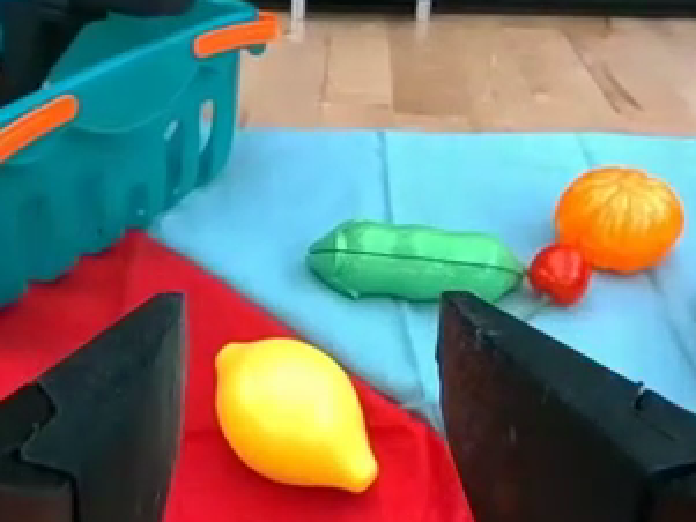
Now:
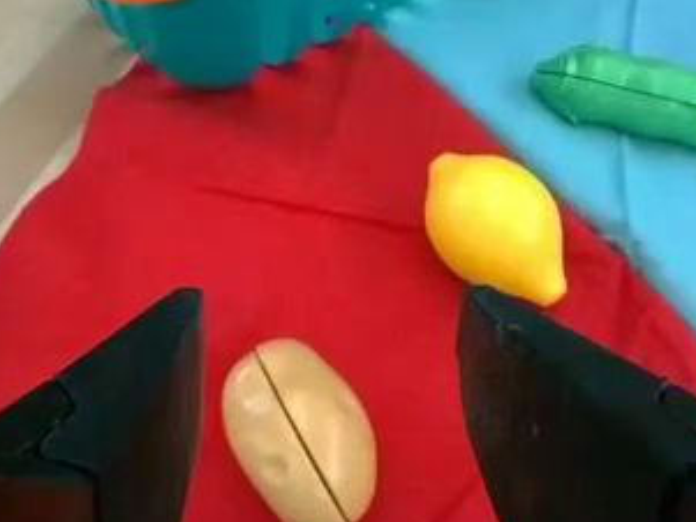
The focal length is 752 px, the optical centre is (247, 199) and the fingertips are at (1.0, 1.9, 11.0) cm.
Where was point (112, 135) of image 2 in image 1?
out of view
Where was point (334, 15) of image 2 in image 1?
[103, 223]
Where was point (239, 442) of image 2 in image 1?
out of view
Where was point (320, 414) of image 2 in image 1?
out of view
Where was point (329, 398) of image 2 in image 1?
out of view
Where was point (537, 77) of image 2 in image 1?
[312, 258]
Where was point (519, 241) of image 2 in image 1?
[319, 422]
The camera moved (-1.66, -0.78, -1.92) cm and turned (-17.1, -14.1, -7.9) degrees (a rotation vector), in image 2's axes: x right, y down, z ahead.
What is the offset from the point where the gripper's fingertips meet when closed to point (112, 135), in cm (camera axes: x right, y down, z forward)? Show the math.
Same point in image 1: out of view, so can't triangulate
Estimated depth ≈ 32.6 cm
Right of the camera = (x - centre x) · depth / focal length = (112 - 247) · 32.6 / 752 = -5.9 cm
Down from the camera = (y - centre y) · depth / focal length = (135 - 199) · 32.6 / 752 = -2.8 cm
Offset = (right, down, depth) - fingertips = (-5.9, -2.8, 32.6) - (1.0, 1.9, 11.0) = (-6.9, -4.7, 21.6) cm
Between the fingers? no
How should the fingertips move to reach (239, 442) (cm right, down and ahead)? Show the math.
Same point in image 1: out of view, so can't triangulate
Estimated depth ≈ 20.4 cm
Right of the camera = (x - centre x) · depth / focal length = (239 - 247) · 20.4 / 752 = -0.2 cm
Down from the camera = (y - centre y) · depth / focal length = (442 - 199) · 20.4 / 752 = 6.6 cm
Offset = (right, down, depth) - fingertips = (-0.2, 6.6, 20.4) - (1.0, 1.9, 11.0) = (-1.2, 4.7, 9.4) cm
Between the fingers? no
